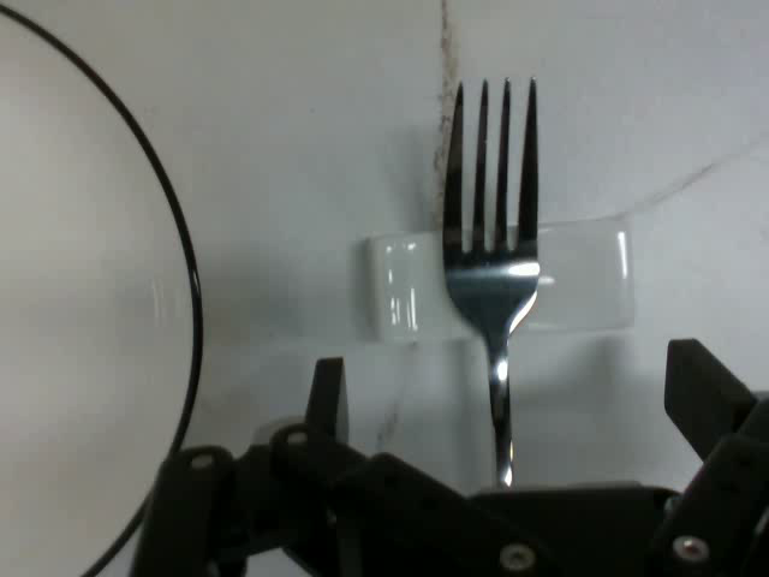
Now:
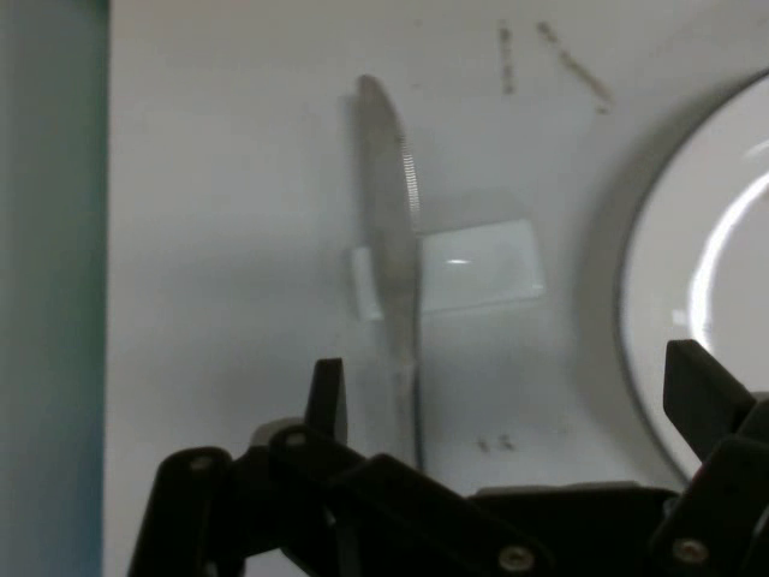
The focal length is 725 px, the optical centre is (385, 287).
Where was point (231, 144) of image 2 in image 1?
out of view
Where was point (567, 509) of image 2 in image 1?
on the gripper
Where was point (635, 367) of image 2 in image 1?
out of view
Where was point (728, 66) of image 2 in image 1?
out of view
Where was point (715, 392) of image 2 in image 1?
on the gripper
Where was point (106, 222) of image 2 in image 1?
out of view
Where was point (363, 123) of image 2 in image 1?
out of view
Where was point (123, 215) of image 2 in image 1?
out of view
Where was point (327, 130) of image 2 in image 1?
out of view
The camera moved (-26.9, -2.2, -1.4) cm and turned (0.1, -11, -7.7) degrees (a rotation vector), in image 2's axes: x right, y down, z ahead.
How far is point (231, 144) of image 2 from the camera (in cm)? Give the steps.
Same point in image 1: out of view, so can't triangulate
Depth by eye ≈ 33.0 cm
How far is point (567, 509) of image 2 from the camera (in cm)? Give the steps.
Same point in image 1: it moves with the camera, so can't triangulate
Depth by eye ≈ 11.1 cm
